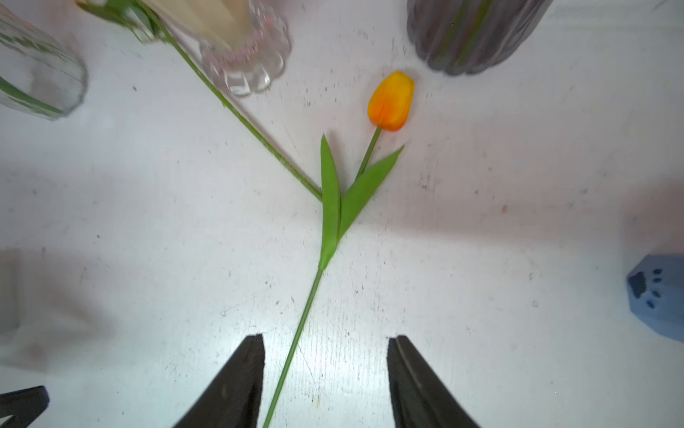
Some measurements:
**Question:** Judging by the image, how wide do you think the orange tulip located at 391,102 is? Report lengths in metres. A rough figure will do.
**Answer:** about 0.03 metres

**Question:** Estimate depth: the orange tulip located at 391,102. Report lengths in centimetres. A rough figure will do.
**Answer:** about 20 centimetres

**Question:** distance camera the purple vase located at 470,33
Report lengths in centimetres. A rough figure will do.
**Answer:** about 18 centimetres

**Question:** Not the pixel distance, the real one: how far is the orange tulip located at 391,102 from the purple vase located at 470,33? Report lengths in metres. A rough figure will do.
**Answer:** about 0.07 metres

